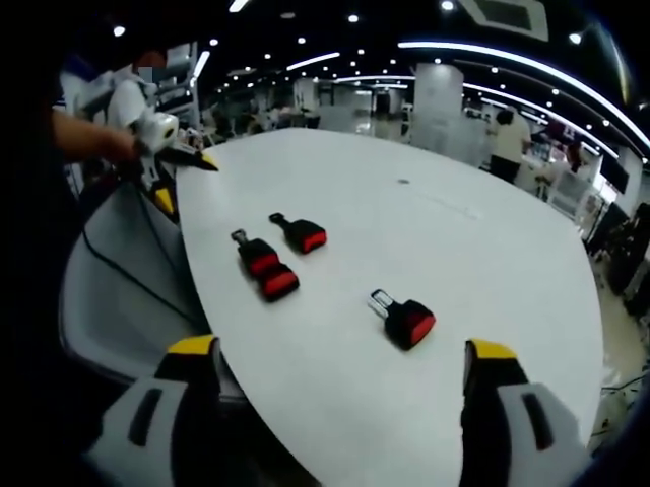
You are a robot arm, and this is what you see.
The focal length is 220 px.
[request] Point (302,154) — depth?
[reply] It's 89.5 centimeters away.
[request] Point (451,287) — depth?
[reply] It's 29.5 centimeters away.
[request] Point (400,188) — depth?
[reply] It's 58.9 centimeters away.
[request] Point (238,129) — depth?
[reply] It's 410.0 centimeters away.
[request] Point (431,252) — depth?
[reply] It's 36.3 centimeters away.
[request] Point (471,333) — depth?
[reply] It's 23.0 centimeters away.
